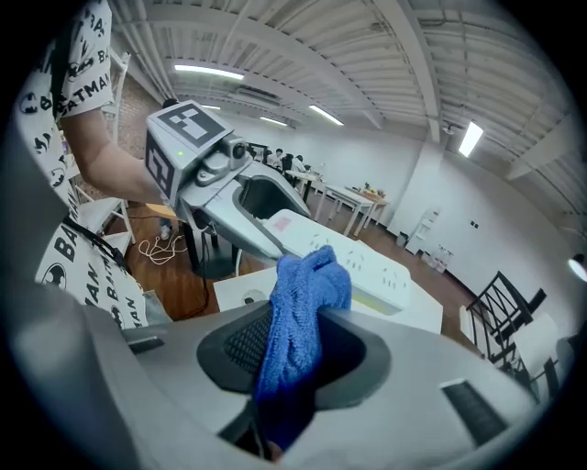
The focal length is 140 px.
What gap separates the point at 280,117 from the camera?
5014 mm

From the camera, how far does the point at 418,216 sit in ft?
8.846

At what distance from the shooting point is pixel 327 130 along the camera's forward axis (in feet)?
14.145

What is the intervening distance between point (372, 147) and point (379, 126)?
0.638 metres

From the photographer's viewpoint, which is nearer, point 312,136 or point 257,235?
point 257,235

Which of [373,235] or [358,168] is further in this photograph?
[358,168]

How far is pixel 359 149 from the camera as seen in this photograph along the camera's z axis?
3.638 meters

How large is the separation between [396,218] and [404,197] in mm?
587

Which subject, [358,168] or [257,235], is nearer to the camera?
[257,235]

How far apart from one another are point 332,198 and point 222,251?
420.7cm

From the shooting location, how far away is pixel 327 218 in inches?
129.63

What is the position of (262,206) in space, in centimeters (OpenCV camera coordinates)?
(-4.6, -3.8, 19.5)

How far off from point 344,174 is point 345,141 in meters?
1.137

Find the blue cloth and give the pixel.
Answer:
(300, 312)

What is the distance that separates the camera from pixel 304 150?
17.089 feet

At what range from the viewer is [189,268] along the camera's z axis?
3.984 ft

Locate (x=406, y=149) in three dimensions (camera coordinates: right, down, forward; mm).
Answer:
(2934, -2182, 2680)

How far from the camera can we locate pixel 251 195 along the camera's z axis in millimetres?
176
